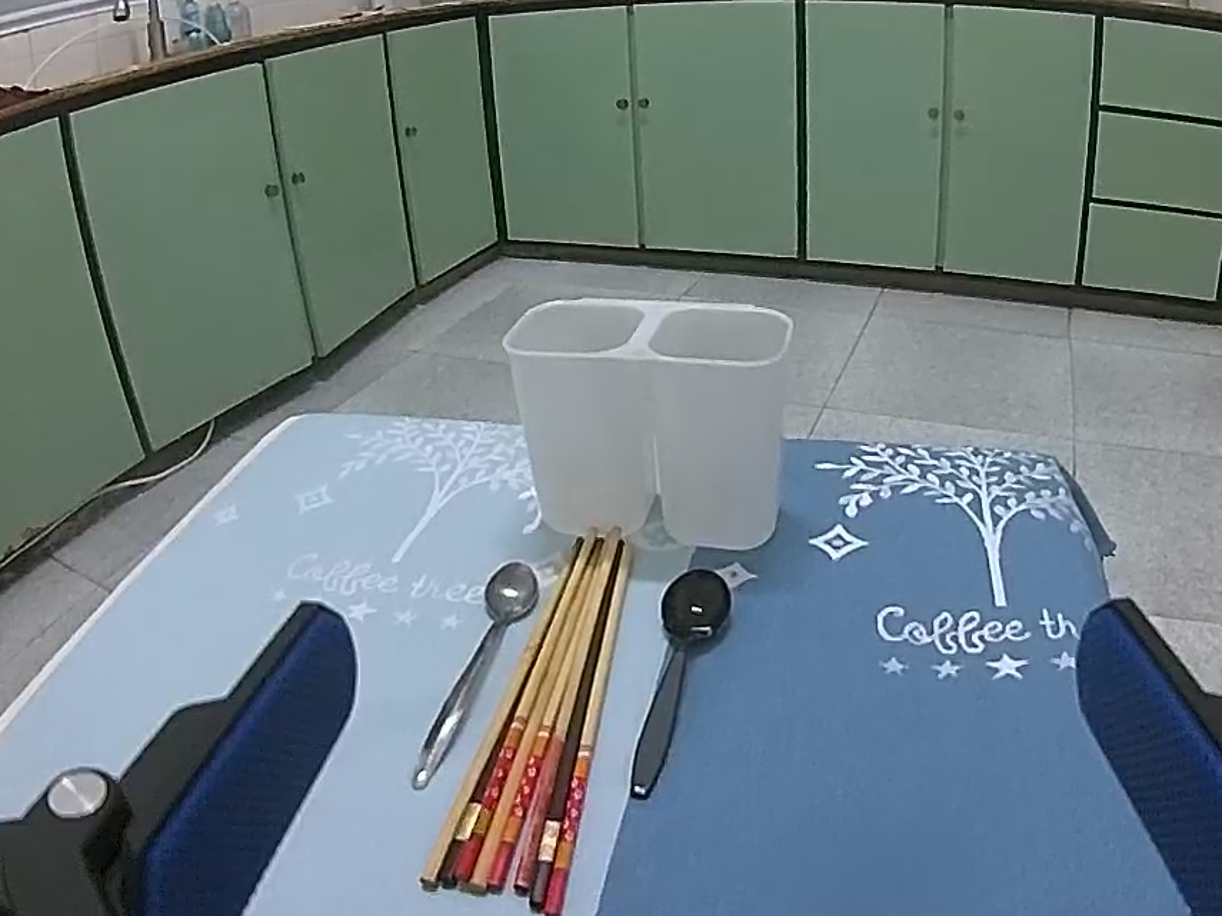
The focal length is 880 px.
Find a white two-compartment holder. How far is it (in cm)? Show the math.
Pixel: (639, 397)
Opposite edges: (519, 409), (780, 430)
Size in the image = sqrt((780 - 519)^2 + (430 - 409)^2) = 262 px
Physical size ≈ 14.0 cm
Depth = focal length * physical size / size in the image = 880 * 14.0 / 262 = 47.0 cm
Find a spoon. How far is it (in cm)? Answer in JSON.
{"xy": [695, 605], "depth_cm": 43.5}
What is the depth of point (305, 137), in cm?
172.5
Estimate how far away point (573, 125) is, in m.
2.36
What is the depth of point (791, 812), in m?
0.33
